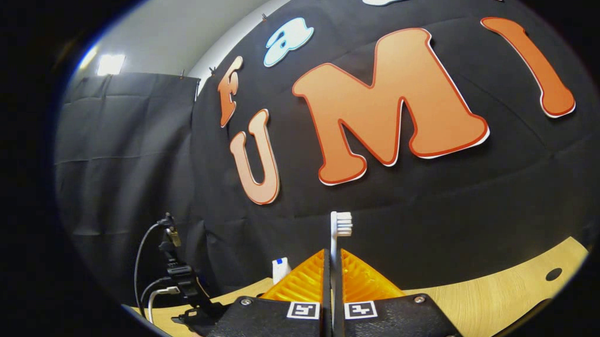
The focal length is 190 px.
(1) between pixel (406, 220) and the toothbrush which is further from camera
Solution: Pixel (406, 220)
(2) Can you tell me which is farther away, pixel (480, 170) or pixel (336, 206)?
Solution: Pixel (336, 206)
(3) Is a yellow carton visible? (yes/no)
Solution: No
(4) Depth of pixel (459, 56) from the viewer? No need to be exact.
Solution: 190 millimeters
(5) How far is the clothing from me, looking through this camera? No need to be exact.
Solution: No clothing visible
